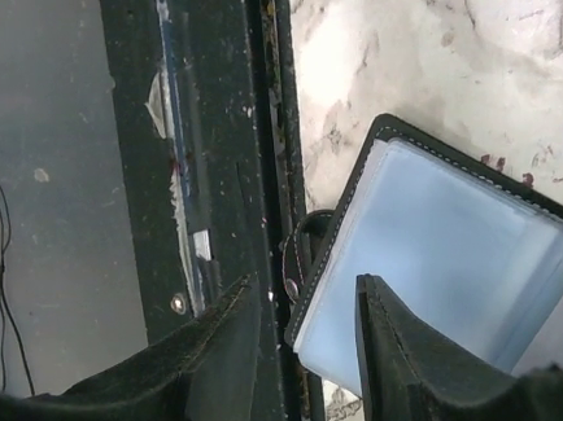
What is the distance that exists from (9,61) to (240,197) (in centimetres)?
29.0

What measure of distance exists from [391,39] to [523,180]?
68mm

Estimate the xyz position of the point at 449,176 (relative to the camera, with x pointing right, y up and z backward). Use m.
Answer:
(0.054, 0.011, -0.158)

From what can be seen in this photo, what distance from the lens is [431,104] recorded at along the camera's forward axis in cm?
17.0

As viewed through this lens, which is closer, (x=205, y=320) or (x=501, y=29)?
(x=205, y=320)

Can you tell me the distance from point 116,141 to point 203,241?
0.10m

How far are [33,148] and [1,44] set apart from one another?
0.09 meters

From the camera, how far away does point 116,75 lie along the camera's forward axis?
31.2 cm

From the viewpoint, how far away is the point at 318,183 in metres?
0.21

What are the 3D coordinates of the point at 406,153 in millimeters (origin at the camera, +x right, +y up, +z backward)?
(41, 19, -164)

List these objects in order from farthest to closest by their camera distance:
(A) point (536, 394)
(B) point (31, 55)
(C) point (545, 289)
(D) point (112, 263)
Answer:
1. (B) point (31, 55)
2. (D) point (112, 263)
3. (C) point (545, 289)
4. (A) point (536, 394)

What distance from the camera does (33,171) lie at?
43.4cm

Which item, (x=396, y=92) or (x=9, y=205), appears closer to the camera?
(x=396, y=92)

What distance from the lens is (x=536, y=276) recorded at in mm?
143

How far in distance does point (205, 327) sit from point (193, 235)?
180 millimetres

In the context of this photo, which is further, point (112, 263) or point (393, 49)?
point (112, 263)

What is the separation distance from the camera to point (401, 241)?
0.565ft

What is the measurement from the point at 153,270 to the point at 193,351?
235 mm

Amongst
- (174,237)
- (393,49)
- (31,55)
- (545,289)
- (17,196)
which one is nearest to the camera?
(545,289)

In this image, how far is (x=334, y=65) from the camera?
0.650ft

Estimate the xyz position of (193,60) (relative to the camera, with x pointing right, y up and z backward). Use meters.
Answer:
(-0.044, 0.076, -0.263)

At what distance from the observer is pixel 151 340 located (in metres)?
0.33

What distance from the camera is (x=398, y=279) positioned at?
0.18 meters
